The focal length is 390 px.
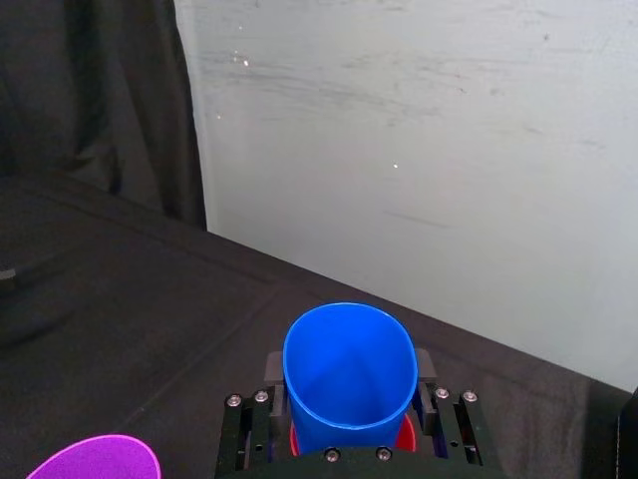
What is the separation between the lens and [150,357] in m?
0.345

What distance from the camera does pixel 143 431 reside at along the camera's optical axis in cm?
28.4

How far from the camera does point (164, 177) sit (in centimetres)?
84.6

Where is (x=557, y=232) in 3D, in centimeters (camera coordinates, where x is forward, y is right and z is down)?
(57.3, 34.5, -2.0)

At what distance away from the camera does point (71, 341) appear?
357 millimetres

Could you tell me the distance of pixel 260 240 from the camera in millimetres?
914

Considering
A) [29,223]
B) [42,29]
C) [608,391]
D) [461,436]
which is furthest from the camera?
[42,29]

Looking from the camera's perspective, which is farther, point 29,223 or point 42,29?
point 42,29

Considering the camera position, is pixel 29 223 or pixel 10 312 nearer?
pixel 10 312

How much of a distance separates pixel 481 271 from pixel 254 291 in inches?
16.30

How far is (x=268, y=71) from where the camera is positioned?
711 millimetres

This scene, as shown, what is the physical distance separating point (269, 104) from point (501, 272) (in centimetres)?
51.2

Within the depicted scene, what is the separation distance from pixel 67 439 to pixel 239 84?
0.658 m

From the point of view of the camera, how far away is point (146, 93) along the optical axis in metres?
0.763

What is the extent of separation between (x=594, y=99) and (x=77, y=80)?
2.665 ft

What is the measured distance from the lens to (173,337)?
0.367 metres

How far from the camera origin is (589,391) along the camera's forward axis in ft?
1.071

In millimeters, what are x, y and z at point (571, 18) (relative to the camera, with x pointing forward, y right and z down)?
(465, 298, -272)

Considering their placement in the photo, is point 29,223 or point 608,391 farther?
point 29,223

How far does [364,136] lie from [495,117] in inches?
8.25

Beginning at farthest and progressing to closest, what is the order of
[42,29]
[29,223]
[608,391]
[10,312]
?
[42,29] > [29,223] > [10,312] > [608,391]

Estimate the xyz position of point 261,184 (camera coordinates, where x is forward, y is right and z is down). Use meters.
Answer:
(0.837, -0.130, -0.131)

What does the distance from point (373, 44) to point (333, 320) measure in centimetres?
54.1
